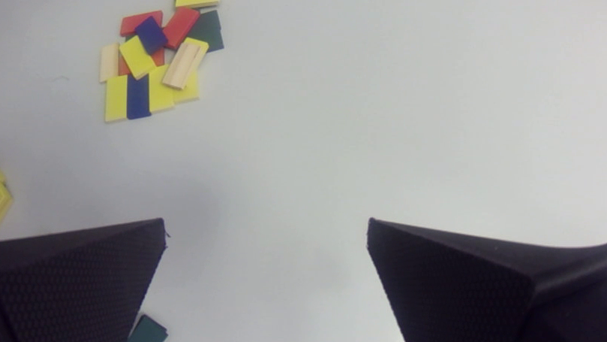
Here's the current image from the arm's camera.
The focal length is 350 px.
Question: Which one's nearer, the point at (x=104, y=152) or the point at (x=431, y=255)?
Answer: Going with the point at (x=431, y=255).

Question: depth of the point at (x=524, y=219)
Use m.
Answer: Around 0.248 m.

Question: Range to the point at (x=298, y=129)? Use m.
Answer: That's 0.259 m.

